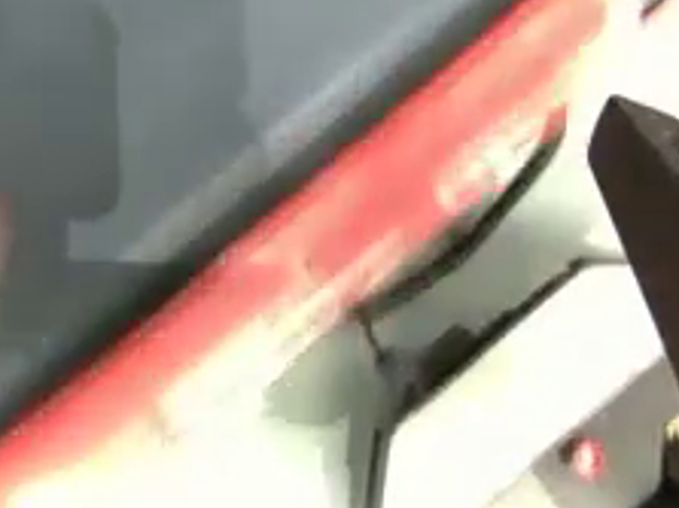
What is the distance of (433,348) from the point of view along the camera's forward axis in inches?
38.79

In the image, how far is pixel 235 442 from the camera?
3.299 ft

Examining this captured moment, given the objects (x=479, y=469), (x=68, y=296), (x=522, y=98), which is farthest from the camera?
(x=479, y=469)

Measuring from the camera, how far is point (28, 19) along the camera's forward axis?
0.19 metres

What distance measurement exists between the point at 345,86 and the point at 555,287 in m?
0.75

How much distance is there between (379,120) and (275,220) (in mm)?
29

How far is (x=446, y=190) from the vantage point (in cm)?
22.9

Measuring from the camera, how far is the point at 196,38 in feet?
0.65

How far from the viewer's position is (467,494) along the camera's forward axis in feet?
2.94

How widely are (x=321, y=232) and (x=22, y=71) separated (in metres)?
0.07

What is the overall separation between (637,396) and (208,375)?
2.512ft

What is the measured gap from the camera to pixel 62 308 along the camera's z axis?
18.8 centimetres

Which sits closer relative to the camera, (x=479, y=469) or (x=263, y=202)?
(x=263, y=202)

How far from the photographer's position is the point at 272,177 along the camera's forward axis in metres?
0.20

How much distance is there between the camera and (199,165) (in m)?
0.19

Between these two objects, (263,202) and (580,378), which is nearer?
(263,202)

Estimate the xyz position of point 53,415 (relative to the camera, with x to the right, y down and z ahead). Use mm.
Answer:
(-54, 31, 186)

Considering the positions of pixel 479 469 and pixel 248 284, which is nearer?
pixel 248 284

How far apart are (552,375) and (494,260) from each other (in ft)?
0.54

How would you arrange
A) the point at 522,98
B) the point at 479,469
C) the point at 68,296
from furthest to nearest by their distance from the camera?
the point at 479,469 → the point at 522,98 → the point at 68,296

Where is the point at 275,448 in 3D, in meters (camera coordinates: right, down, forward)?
(-0.067, 0.188, 1.005)

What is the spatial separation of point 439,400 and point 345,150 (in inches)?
28.19

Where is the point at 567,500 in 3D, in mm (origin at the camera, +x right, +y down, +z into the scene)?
(180, 202, 910)
